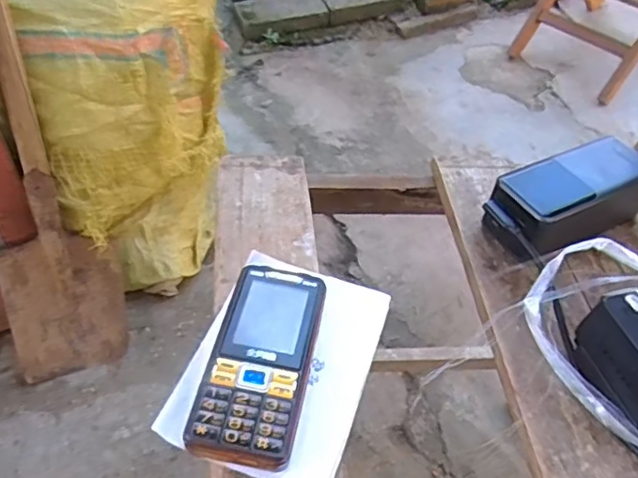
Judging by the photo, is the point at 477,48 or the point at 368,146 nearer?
the point at 368,146

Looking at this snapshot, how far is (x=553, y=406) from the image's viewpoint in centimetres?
35.7

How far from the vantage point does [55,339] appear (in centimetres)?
83.4

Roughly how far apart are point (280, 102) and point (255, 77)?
119 mm

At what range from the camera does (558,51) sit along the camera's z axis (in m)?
1.363

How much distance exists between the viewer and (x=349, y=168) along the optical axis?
115.5cm

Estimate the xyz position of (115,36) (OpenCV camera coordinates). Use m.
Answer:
(-0.246, -0.244, 0.706)

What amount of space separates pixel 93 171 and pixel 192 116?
0.635 ft

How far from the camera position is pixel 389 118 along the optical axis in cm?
127.7

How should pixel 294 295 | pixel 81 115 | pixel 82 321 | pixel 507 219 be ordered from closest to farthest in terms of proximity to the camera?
pixel 294 295 → pixel 507 219 → pixel 81 115 → pixel 82 321

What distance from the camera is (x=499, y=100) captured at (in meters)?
1.296

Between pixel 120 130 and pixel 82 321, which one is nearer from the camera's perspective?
pixel 120 130

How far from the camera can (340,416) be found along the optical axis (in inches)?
13.39

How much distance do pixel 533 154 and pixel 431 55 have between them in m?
0.397

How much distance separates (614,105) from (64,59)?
41.61 inches

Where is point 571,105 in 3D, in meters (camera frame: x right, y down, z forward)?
(0.540, -0.285, 1.258)

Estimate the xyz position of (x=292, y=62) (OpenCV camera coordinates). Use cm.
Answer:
(-6.4, -42.8, 142.2)

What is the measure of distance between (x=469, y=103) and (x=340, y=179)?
35.17 inches

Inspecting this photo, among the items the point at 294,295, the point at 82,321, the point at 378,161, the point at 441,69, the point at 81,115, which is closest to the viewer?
the point at 294,295

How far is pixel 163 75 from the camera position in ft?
2.516

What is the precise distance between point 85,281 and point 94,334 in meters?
0.080

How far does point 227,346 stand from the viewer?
0.348m

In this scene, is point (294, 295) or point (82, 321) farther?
point (82, 321)
